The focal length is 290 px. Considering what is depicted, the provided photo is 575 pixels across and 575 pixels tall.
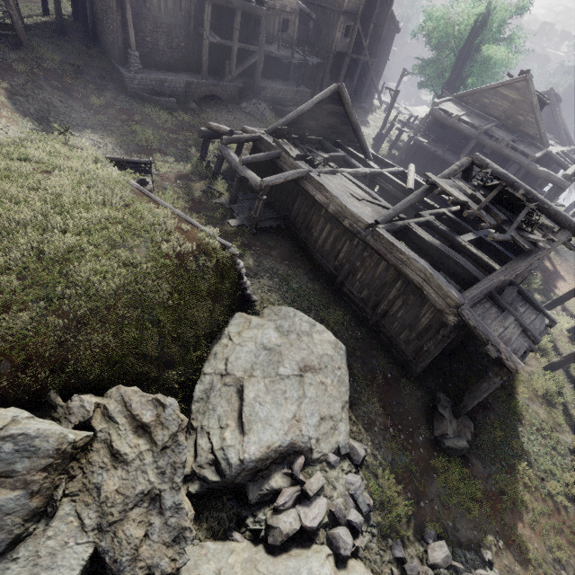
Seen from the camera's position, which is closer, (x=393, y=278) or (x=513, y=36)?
(x=393, y=278)

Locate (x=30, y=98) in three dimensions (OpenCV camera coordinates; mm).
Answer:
(-13780, -10160, 15445)

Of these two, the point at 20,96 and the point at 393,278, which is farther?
the point at 20,96

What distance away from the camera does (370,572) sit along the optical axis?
728 cm

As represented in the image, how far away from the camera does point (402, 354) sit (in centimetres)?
1195

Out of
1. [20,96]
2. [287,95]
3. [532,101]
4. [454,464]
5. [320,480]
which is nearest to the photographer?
[320,480]

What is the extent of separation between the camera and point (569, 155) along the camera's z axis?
23781 mm

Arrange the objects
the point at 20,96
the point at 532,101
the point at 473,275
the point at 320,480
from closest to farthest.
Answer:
the point at 320,480 → the point at 473,275 → the point at 20,96 → the point at 532,101

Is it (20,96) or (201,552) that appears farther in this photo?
(20,96)

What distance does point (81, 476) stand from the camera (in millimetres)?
5641

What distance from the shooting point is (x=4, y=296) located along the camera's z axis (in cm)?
615

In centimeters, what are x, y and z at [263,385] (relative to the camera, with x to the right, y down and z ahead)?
(-71, 294, 859)

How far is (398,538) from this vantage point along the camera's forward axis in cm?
794

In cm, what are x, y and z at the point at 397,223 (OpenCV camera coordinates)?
(486, -284, 1270)

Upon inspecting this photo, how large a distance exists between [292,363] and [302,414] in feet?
5.03

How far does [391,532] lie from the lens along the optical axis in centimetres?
804

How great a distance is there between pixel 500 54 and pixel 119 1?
35891 mm

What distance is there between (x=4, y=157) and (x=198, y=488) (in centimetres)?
1101

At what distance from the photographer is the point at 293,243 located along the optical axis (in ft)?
50.5

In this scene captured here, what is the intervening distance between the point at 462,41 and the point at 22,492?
4499 cm

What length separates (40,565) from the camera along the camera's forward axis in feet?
16.0

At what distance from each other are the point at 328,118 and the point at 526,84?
619 inches

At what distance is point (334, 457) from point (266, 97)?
90.0ft
